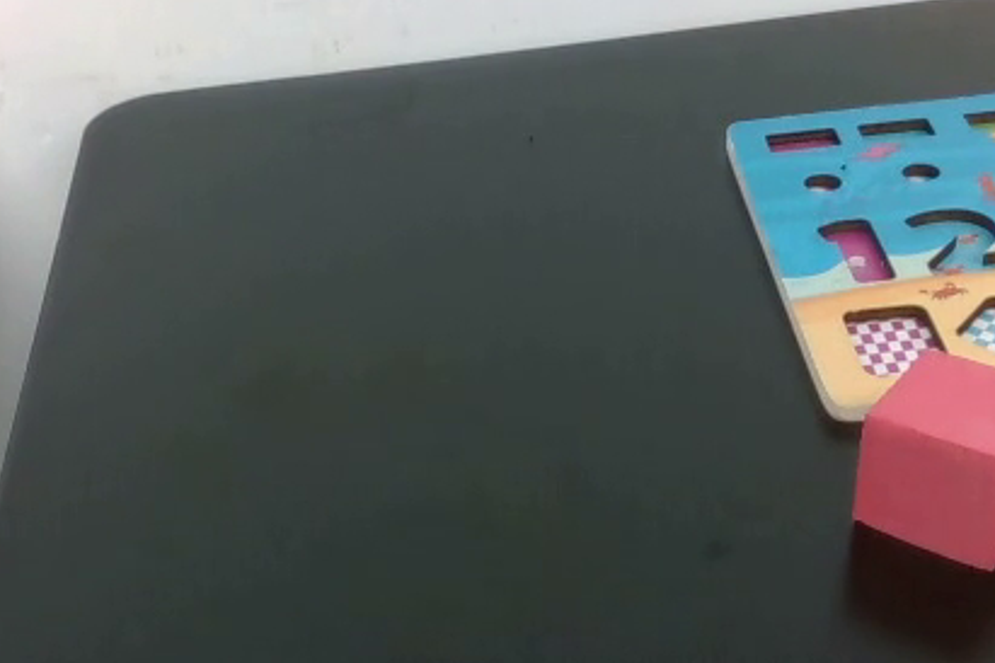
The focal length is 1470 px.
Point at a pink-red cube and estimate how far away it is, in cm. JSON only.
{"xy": [955, 470], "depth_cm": 37.1}
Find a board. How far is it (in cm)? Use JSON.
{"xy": [955, 223], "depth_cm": 50.7}
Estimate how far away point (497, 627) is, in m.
0.375
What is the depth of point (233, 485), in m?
0.430
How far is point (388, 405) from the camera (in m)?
0.457
